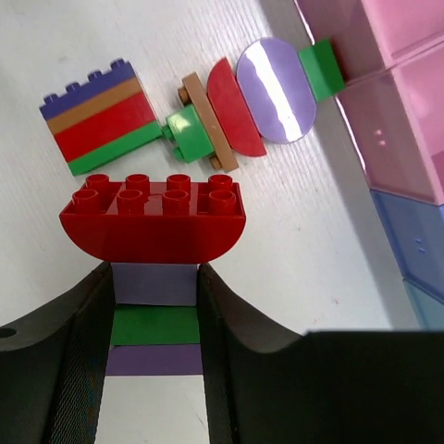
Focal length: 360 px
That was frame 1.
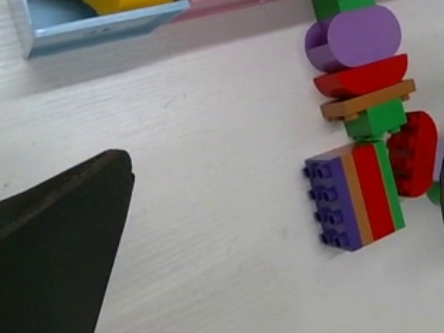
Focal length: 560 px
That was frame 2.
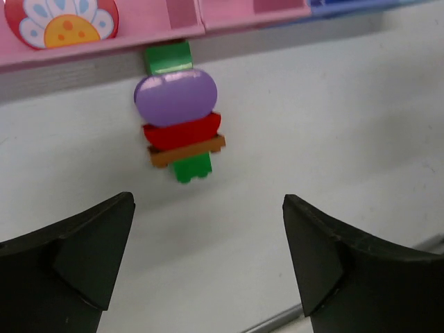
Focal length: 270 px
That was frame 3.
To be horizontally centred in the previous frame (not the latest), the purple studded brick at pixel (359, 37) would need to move left.
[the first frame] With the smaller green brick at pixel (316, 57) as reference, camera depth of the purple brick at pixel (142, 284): closer.
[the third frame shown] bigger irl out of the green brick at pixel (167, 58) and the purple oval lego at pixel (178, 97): the purple oval lego
